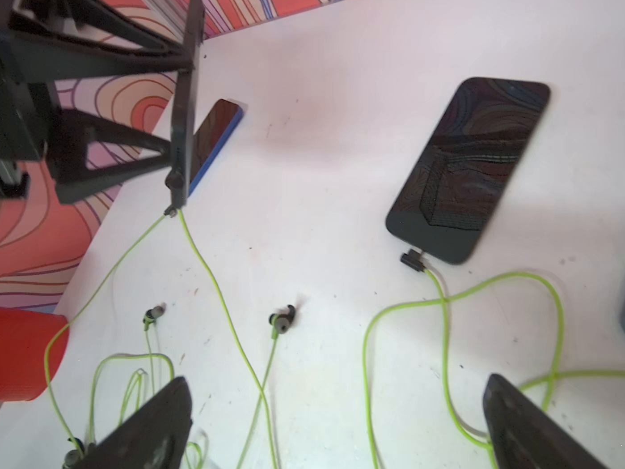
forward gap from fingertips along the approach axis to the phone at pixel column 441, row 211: 15.1cm
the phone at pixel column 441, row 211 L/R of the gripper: right
